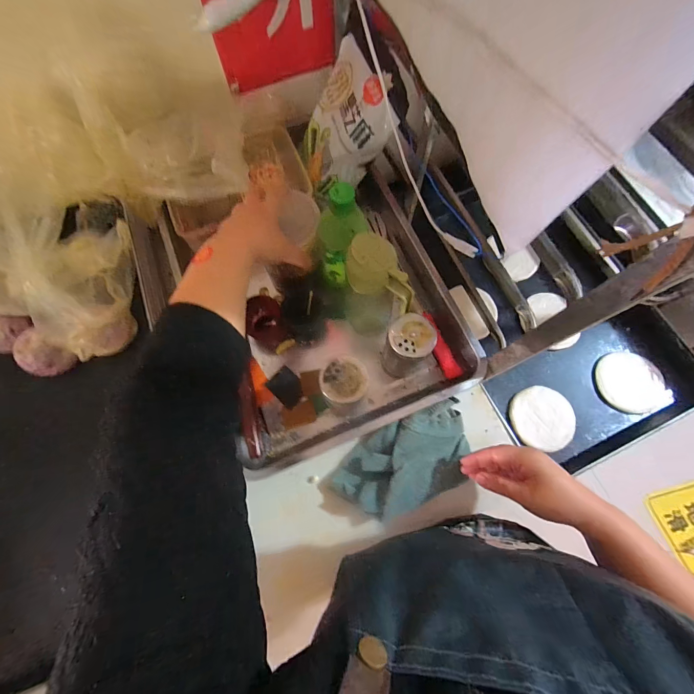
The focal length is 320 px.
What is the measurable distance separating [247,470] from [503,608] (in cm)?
33.3

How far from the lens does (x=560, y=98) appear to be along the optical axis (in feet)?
0.71

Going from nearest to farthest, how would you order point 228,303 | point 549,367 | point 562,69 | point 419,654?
point 419,654
point 562,69
point 228,303
point 549,367

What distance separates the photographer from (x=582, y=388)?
0.64 m

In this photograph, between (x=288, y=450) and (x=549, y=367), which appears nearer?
(x=288, y=450)

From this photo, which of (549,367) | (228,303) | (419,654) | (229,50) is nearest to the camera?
(419,654)

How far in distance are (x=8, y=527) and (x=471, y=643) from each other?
61.7 cm

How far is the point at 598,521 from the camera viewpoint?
1.043 ft

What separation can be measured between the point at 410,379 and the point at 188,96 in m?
0.61

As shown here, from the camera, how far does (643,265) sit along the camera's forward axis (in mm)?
221

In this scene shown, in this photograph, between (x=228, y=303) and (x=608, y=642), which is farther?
(x=228, y=303)

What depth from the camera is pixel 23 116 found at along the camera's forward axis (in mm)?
467

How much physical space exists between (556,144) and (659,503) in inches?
64.93

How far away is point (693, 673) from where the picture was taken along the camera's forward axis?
0.588 ft

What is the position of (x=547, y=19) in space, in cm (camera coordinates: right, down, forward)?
(13.3, -21.7, 21.3)

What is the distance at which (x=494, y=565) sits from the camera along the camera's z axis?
0.825 feet

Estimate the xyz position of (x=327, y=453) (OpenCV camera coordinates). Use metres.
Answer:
(-0.029, 0.160, 0.480)

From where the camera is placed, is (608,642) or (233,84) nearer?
(608,642)

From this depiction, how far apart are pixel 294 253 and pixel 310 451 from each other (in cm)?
28.6

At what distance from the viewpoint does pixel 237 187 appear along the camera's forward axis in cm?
50.8

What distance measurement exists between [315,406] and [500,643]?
0.35m

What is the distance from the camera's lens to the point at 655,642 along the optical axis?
0.20m

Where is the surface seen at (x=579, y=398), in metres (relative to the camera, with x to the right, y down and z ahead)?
(0.458, 0.102, 0.633)
